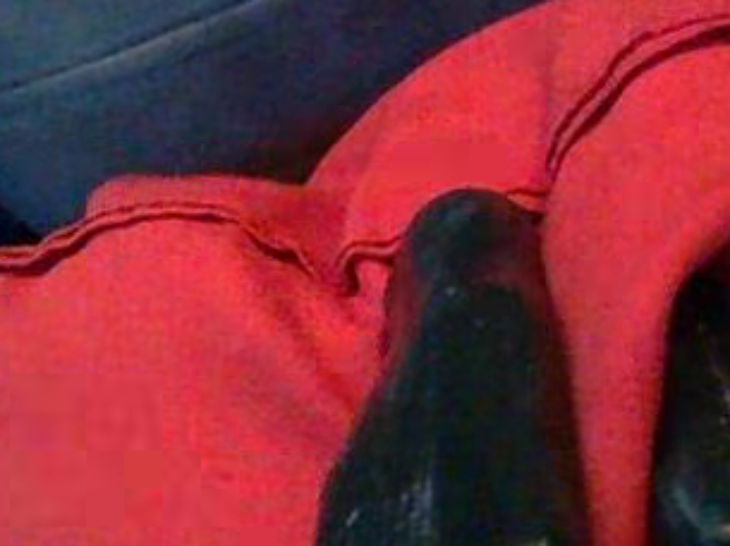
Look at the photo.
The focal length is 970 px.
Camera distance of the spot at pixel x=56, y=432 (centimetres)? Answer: Around 12.3 centimetres
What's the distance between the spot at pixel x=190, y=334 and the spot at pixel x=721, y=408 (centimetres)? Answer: Around 7.1 centimetres
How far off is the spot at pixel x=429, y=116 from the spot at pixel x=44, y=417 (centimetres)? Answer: Around 6.5 centimetres
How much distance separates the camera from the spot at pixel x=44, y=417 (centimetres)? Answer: Around 12.5 centimetres
